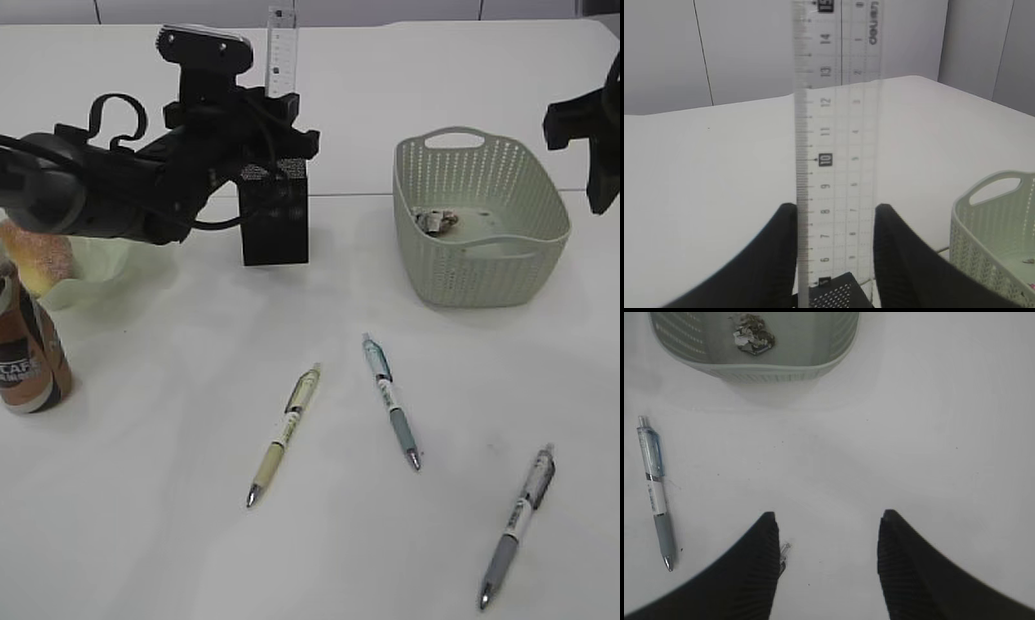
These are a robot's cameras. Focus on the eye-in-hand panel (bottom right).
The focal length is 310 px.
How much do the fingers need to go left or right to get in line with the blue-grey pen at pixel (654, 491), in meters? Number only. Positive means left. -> 0.159
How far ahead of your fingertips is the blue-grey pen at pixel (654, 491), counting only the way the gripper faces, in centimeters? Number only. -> 16.1
